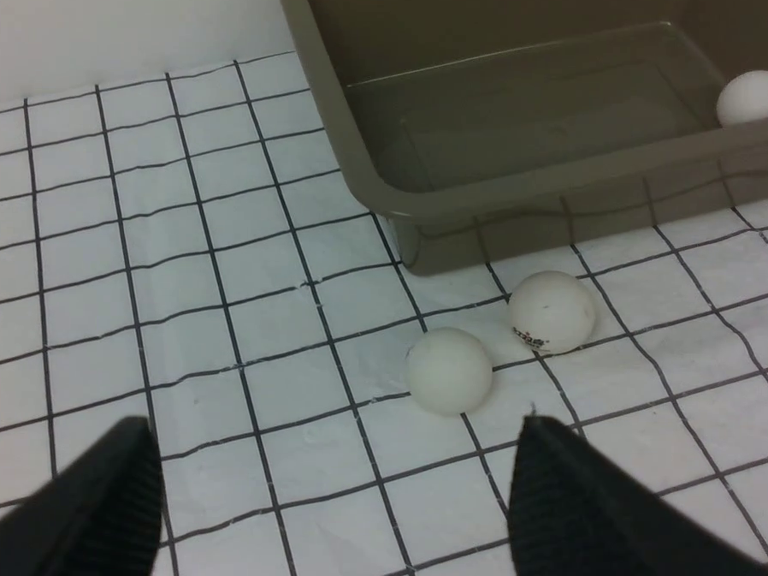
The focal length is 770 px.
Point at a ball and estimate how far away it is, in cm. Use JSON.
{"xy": [552, 311], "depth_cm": 36.0}
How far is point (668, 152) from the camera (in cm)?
34.1
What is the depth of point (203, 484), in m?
0.354
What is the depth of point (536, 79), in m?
0.513
